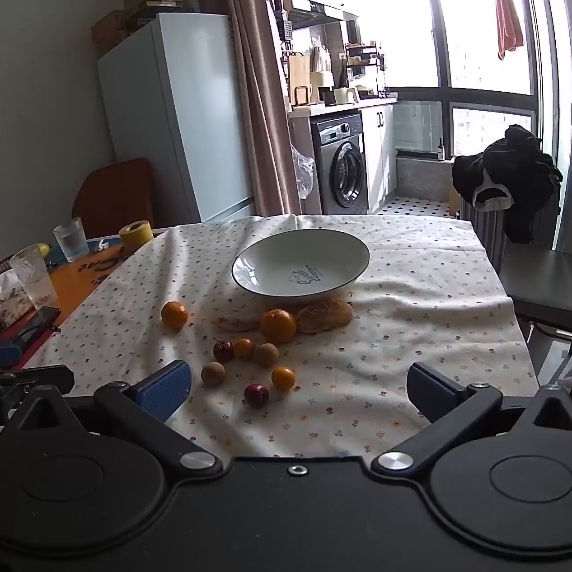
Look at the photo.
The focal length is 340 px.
The breadth of the small orange at (278, 326) is about 44 mm.
The depth of the yellow tape roll at (135, 234) is 720 mm.
The depth of the white bowl at (301, 264) is 552 mm.
